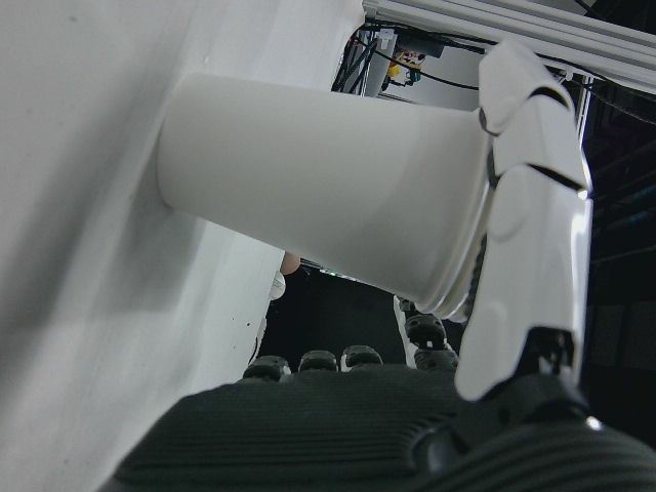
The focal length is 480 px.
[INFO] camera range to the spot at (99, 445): 18.0 centimeters
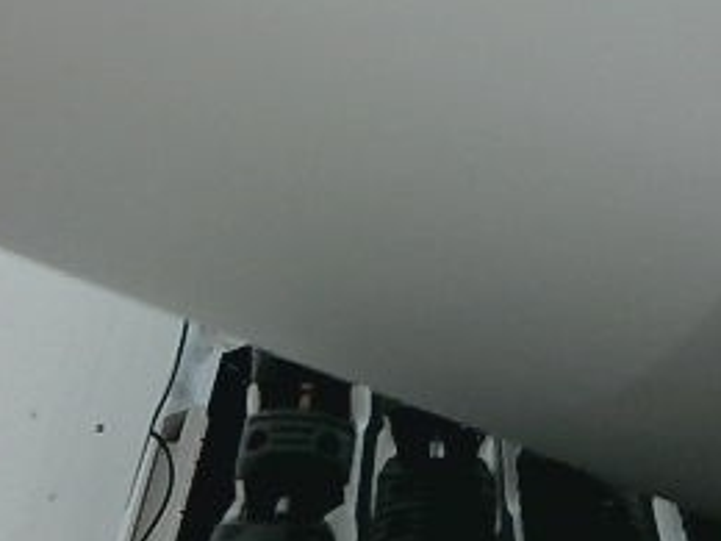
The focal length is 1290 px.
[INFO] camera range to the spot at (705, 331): 11.0 centimeters
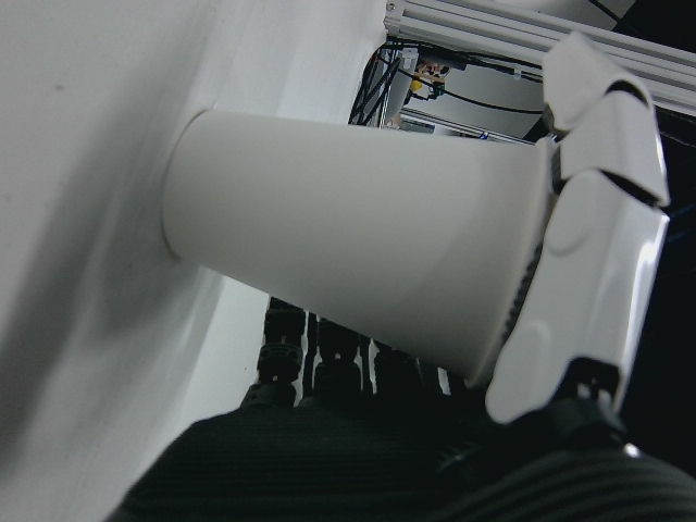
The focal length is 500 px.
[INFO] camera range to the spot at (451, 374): 13.1 centimeters
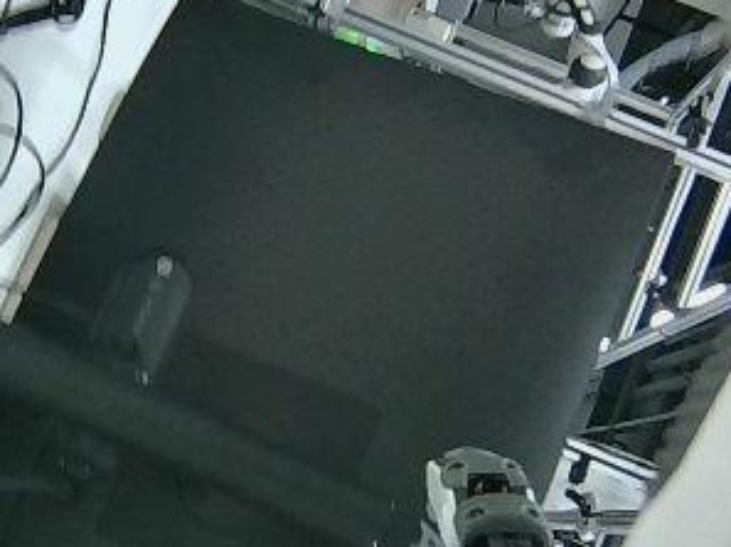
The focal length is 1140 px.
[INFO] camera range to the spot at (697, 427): 8.6 centimeters
